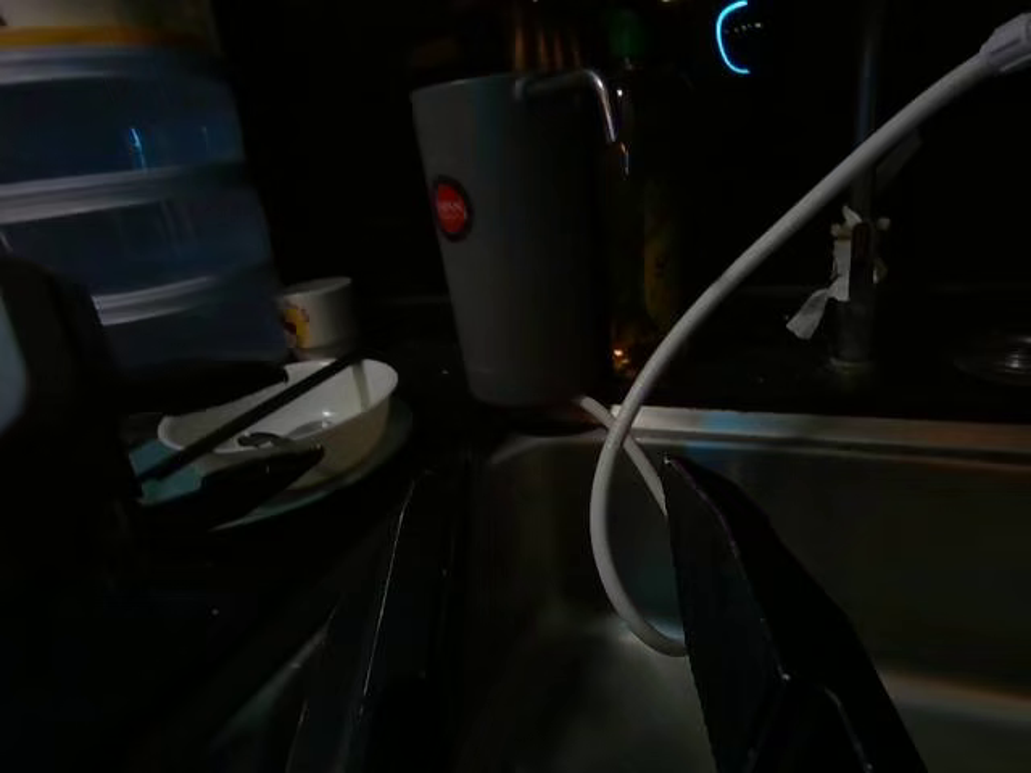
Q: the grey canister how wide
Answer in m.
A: 0.123
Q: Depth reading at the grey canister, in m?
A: 0.465
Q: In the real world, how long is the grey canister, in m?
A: 0.240
